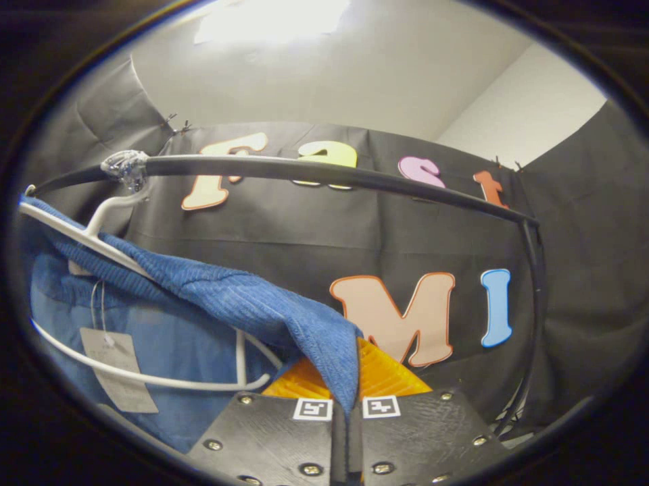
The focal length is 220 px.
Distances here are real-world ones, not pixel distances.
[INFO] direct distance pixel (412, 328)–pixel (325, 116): 197.2 centimetres
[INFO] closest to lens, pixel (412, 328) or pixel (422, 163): pixel (412, 328)
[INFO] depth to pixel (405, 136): 90.3 centimetres
